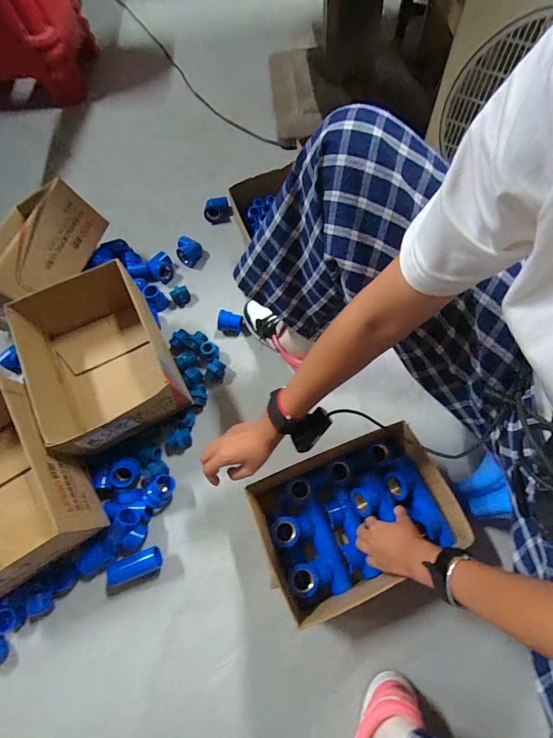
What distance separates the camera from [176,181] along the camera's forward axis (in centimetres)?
122.3

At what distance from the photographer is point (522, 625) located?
0.880 ft

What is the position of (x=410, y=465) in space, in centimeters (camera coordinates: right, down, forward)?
(24.2, 17.5, 58.1)

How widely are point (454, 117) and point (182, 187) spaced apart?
835mm

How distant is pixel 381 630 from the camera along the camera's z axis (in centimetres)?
52.9

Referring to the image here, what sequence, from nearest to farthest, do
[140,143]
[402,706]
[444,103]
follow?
[402,706] → [444,103] → [140,143]

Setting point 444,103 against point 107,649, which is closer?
point 107,649

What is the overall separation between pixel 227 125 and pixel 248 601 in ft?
4.395

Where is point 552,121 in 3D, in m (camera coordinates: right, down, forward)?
(0.135, -0.119, 0.167)

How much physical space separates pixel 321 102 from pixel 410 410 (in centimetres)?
116.4

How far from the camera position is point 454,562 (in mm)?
364

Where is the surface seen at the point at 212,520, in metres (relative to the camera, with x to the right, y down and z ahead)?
(-0.119, 0.298, 0.649)

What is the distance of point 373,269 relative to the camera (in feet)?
1.310

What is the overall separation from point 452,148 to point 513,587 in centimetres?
89.8

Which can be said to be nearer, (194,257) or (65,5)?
(194,257)

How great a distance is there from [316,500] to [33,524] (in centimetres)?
50.3

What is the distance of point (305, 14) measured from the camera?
6.960 ft

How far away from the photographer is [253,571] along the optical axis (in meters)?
0.608

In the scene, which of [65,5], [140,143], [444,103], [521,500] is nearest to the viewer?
[521,500]

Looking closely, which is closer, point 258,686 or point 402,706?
point 402,706

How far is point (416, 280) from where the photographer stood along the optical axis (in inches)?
11.39

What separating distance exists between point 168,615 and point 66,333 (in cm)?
60.3

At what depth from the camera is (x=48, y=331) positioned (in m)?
0.764
